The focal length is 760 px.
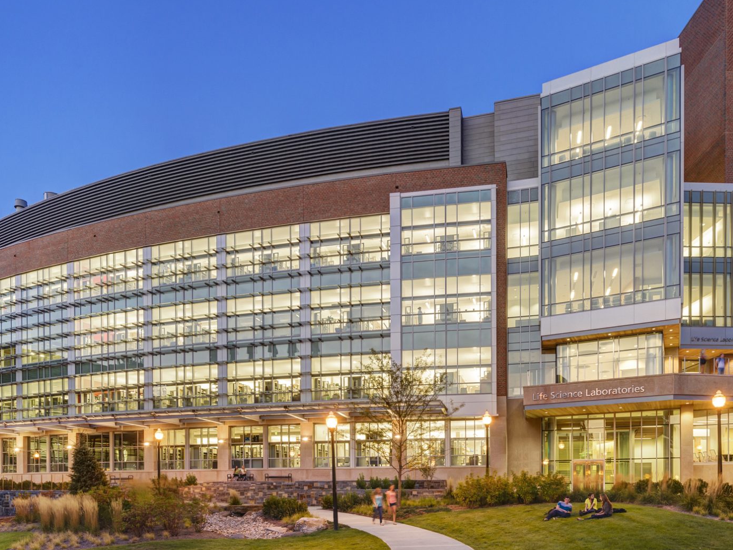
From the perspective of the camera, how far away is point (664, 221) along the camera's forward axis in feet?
139

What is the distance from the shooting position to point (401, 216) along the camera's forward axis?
5411 centimetres

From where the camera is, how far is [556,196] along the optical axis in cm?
4744

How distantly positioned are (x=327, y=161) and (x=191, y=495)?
1331 inches

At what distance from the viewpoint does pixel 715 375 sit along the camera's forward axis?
132 ft

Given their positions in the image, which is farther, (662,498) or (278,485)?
(278,485)

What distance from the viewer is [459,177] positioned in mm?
53074

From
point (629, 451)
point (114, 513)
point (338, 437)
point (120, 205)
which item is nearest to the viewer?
point (114, 513)

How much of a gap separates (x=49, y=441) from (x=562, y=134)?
53369 millimetres

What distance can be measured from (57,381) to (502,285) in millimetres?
43373

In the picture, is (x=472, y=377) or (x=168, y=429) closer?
(x=472, y=377)

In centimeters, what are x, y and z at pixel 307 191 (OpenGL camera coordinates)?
(-449, 638, -5781)

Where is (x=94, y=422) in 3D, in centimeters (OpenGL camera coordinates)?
(-2251, -1218, -6168)

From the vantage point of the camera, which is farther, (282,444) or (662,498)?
(282,444)

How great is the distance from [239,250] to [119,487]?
1223 inches

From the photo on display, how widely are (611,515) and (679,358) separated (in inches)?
959

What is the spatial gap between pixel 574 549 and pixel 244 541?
10259 mm

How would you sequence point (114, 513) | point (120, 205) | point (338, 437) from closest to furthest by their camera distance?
point (114, 513) → point (338, 437) → point (120, 205)

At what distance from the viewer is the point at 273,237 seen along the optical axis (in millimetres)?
59131

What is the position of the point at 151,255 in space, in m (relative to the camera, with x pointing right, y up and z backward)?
(-18.45, 1.66, -64.38)

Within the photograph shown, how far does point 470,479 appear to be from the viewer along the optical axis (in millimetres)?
32522

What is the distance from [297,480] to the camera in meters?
54.0

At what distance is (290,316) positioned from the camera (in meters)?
58.2
